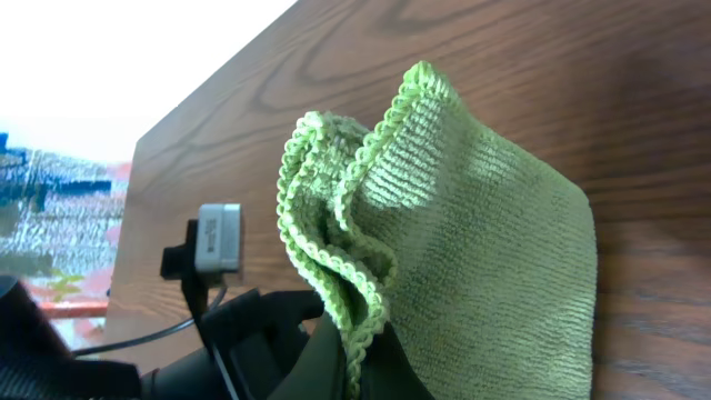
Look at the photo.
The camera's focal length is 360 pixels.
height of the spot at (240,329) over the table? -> Its height is 0.104 metres.
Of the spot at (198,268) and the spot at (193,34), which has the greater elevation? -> It's the spot at (198,268).
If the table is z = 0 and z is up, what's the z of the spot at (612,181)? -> Its height is 0.000 metres.
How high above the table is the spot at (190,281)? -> It's 0.111 metres up.
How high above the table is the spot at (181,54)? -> Its height is 0.034 metres.
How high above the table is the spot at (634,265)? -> Its height is 0.000 metres.
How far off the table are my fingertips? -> The tips are 0.119 metres up.
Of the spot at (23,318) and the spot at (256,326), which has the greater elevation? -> The spot at (23,318) is higher.
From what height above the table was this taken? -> The camera is at 0.189 metres.
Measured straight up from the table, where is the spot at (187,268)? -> It's 0.113 metres up.
